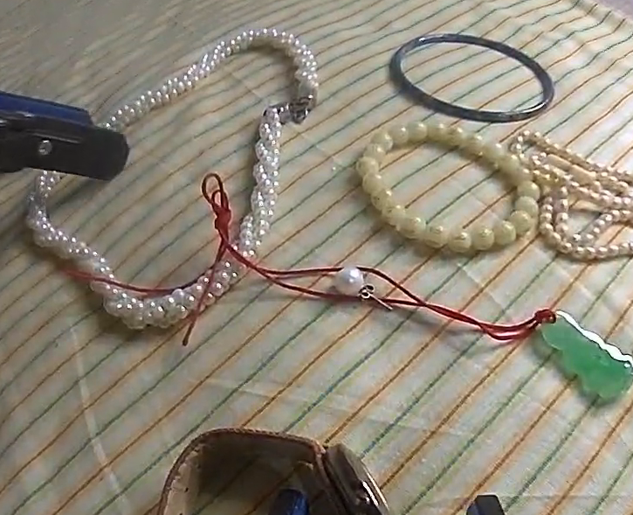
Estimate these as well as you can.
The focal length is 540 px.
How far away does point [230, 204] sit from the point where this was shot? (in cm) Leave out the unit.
18.4
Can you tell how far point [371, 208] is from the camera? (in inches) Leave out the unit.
7.0
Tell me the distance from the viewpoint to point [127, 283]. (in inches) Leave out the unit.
6.7
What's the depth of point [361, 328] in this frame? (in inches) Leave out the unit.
5.9
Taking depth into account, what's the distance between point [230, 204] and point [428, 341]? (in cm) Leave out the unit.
8.3
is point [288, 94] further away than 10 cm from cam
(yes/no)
yes
